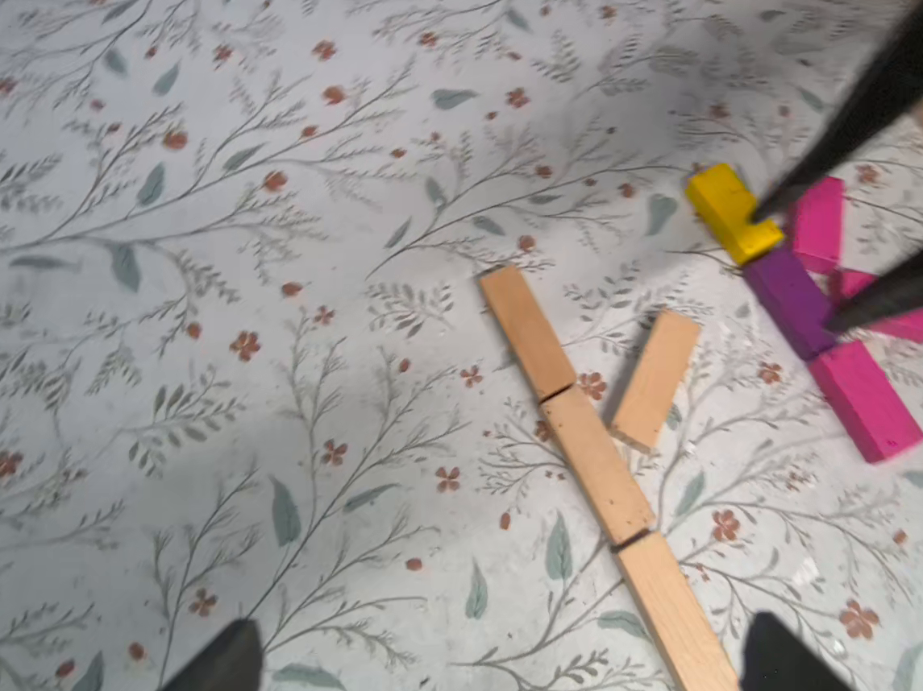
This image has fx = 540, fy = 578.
Q: Camera distance of the purple block at (793, 302)?
A: Approx. 313 millimetres.
Q: Which way is the yellow block at (728, 210) from the fingertips, left or right, and how far?
A: Right by 142 millimetres.
Q: how far ahead of the gripper tips is the yellow block at (728, 210) along its axis
A: Approx. 268 millimetres.
Q: Test item: indicate whether the purple block at (793, 302) is located left or right of the gripper.
A: Right.
